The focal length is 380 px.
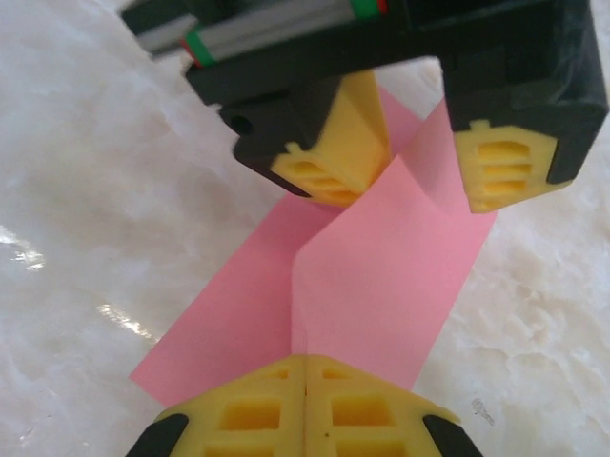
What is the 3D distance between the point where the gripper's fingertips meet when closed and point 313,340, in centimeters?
6.2

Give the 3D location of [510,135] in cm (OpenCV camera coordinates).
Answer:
(4.1, -2.0, 7.5)

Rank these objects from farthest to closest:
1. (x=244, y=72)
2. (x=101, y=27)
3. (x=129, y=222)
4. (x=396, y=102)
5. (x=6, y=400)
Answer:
(x=396, y=102)
(x=101, y=27)
(x=129, y=222)
(x=6, y=400)
(x=244, y=72)

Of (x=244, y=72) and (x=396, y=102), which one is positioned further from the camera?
(x=396, y=102)

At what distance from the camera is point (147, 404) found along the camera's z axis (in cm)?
13.0

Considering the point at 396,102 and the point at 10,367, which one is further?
the point at 396,102

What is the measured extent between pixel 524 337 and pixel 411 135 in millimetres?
124

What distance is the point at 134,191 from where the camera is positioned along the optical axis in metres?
0.15

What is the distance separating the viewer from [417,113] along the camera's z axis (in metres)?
0.22

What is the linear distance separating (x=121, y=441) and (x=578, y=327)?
232 millimetres

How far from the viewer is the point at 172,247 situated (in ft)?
0.49

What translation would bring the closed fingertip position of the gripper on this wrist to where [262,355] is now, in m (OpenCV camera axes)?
(-0.018, 0.014, 0.055)

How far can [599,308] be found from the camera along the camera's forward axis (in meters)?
0.22

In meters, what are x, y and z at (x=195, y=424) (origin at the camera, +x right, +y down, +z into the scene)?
(-0.018, 0.031, 0.061)

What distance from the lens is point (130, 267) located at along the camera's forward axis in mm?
142

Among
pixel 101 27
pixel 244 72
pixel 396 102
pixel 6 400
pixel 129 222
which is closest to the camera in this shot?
pixel 244 72

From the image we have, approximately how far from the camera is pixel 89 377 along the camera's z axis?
5.01 inches

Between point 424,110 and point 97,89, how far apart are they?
17.2 cm

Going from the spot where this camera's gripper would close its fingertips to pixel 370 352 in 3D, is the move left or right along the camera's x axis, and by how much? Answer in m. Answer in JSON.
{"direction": "right", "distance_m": 0.027}

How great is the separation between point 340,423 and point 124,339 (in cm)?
9.6

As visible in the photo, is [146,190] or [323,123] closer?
[323,123]

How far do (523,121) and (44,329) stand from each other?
153 mm

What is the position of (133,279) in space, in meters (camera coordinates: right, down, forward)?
(-0.065, 0.018, 0.142)

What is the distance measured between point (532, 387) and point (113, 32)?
26.4 centimetres

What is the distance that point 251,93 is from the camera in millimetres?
79

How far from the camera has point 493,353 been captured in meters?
0.18

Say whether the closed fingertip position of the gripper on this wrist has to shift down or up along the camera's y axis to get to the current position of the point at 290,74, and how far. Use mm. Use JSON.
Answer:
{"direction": "up", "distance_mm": 65}
